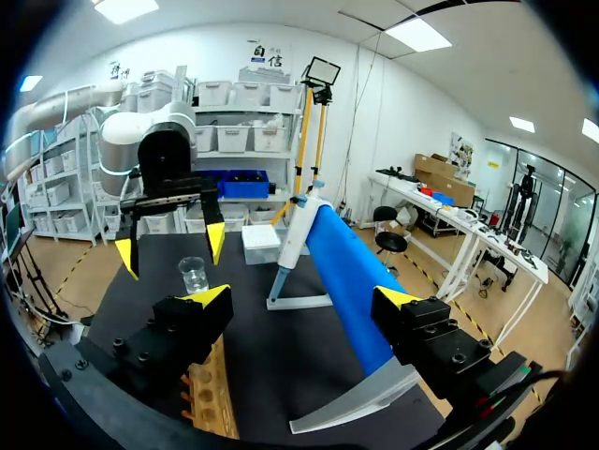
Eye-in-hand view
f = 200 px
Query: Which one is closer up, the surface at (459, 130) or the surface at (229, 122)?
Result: The surface at (229, 122) is closest.
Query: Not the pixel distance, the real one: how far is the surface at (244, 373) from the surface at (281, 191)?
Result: Around 1.83m.
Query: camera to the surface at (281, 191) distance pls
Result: I'd say 2.00m.
